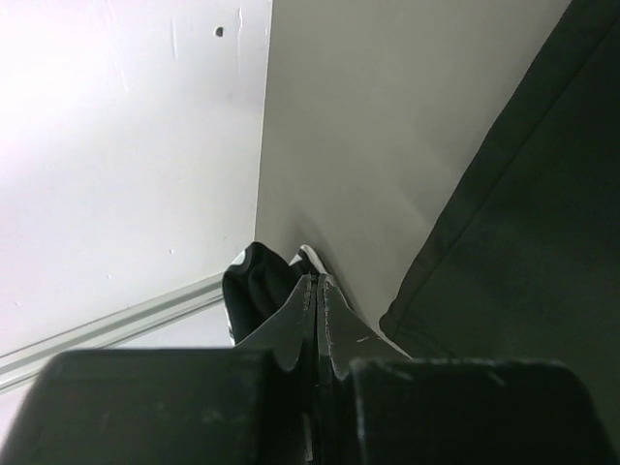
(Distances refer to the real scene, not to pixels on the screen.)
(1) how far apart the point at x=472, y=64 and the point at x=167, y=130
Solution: 23.2 cm
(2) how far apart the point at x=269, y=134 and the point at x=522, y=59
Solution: 23.3 cm
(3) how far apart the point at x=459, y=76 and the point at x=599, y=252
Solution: 7.8 cm
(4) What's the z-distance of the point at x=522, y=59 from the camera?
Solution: 11.9 cm
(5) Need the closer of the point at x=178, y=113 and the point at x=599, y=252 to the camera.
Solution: the point at x=599, y=252
